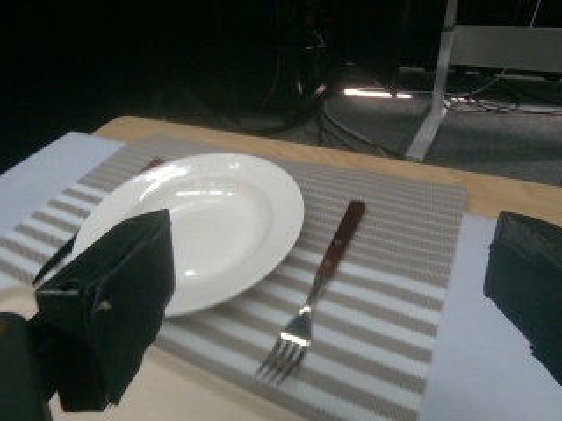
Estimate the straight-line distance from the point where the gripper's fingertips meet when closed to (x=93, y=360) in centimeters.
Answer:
6.7

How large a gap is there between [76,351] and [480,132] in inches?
69.02

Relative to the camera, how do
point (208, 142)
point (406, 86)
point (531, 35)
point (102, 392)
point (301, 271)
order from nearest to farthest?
point (102, 392) → point (301, 271) → point (208, 142) → point (531, 35) → point (406, 86)

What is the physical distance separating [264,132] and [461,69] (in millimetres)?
1061

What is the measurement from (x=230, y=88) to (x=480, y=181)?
120.5 cm

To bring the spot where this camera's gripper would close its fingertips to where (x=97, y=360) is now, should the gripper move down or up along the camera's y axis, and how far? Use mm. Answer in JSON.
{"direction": "down", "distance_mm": 18}

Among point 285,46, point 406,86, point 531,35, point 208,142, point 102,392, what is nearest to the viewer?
point 102,392

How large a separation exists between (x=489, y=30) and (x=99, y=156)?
4.647 ft

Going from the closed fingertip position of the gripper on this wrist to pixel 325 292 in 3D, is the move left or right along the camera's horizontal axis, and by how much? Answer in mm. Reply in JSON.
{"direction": "right", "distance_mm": 26}

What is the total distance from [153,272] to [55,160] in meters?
0.554

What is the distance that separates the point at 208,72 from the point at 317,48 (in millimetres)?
562

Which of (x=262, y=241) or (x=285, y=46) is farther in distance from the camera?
(x=285, y=46)

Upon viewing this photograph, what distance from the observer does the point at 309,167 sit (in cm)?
47.1

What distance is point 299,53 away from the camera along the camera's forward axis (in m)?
1.621

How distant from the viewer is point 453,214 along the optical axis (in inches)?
14.39

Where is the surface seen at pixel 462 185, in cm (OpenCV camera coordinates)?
(20.5, -2.9, 42.3)

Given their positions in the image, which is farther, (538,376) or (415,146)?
(415,146)

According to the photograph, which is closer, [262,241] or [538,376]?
[538,376]

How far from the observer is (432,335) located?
0.276 metres

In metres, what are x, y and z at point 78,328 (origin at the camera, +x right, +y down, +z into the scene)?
(-0.032, 0.019, 0.061)

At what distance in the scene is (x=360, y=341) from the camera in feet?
0.922

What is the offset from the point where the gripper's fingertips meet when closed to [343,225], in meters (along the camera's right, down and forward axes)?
(0.048, 0.008, 0.250)

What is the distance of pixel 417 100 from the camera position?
182.6 centimetres

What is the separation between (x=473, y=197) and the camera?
1.325ft

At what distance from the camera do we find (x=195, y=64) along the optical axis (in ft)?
4.951

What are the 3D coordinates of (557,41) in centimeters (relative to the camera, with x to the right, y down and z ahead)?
(94.0, -57.6, 126.1)

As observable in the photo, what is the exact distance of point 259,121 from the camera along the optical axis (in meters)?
1.664
